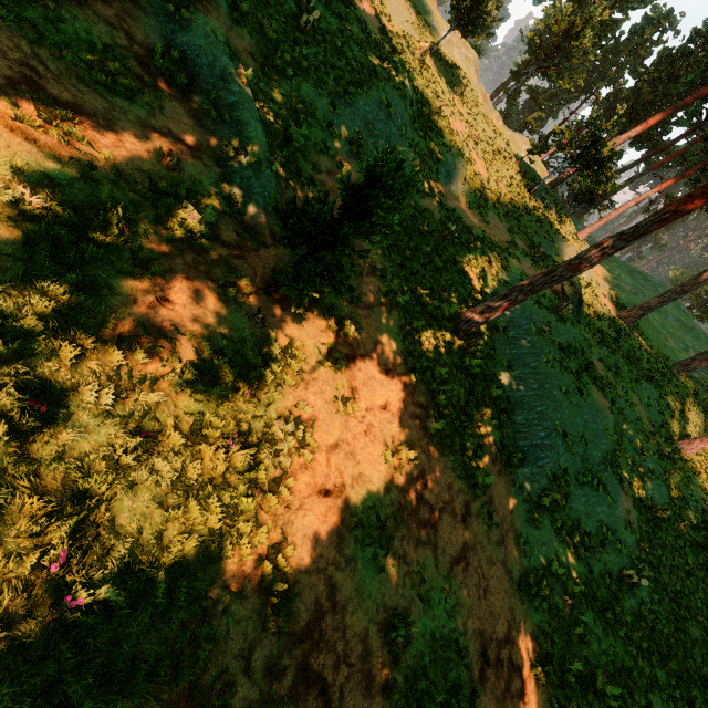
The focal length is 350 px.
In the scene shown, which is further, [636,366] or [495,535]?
[636,366]

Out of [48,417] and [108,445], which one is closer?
[48,417]

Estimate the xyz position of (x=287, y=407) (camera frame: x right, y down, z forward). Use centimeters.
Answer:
(-121, 97, 641)

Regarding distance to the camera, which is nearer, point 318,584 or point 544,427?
point 318,584

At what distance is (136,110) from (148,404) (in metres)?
5.39

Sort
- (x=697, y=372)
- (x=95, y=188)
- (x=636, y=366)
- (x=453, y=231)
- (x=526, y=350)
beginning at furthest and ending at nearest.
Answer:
1. (x=697, y=372)
2. (x=636, y=366)
3. (x=453, y=231)
4. (x=526, y=350)
5. (x=95, y=188)

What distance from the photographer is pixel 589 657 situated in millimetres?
9547

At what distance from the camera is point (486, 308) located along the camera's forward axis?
39.5 feet

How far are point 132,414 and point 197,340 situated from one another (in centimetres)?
156

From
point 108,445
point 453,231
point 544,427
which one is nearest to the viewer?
point 108,445

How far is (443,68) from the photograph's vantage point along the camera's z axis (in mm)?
27266

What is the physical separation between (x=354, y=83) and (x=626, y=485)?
18.7 meters

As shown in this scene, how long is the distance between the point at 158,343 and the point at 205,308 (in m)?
1.10

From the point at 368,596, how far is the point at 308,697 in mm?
1657

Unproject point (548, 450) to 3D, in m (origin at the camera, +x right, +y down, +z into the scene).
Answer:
(6.56, 3.27, 11.95)

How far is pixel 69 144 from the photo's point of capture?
5078mm

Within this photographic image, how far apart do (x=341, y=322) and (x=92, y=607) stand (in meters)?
6.35

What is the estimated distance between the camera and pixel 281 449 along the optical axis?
19.4 feet

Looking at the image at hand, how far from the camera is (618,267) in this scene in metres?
42.8

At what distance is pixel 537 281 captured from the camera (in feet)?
36.2

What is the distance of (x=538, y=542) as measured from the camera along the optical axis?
417 inches

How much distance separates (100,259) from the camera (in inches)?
193

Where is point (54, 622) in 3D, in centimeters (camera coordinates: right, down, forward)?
(-282, 253, 333)
